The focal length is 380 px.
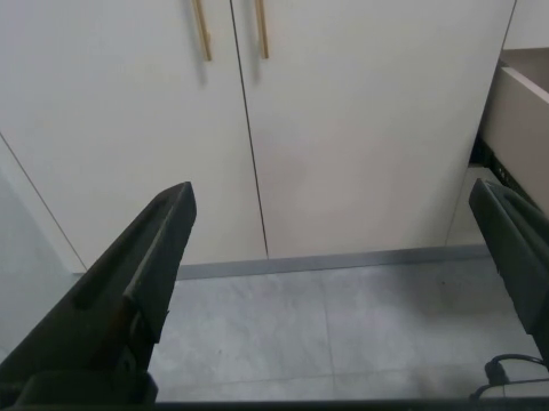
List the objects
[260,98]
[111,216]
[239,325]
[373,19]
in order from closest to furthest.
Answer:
[373,19] < [260,98] < [111,216] < [239,325]

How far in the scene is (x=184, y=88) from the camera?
58.5cm

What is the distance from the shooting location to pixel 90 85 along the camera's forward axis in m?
0.580

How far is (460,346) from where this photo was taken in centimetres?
77.1

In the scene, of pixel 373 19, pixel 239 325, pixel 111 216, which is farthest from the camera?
pixel 239 325

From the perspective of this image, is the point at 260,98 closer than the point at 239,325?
Yes

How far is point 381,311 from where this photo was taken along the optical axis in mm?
845

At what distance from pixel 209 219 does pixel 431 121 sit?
1.489 feet

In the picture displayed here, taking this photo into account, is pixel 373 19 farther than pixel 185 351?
No

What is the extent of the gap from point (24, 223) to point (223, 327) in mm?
439

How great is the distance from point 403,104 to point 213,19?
318 mm

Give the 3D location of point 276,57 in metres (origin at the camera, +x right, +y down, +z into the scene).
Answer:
(0.003, -0.217, 0.556)

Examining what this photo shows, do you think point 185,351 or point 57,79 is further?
point 185,351

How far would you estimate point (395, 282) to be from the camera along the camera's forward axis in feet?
2.908

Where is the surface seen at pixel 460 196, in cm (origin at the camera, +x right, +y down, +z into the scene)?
(37.7, -1.8, 73.5)

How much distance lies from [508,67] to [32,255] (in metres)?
0.914

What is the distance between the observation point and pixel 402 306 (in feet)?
2.777

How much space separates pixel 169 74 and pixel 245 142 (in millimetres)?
155

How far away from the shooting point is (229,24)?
52.7 cm

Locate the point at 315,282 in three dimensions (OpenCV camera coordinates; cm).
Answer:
(9.8, 18.7, 90.6)

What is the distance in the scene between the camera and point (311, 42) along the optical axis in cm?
54.3

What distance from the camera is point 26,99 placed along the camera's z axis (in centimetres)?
59.5

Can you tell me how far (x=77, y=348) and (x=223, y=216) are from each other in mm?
690
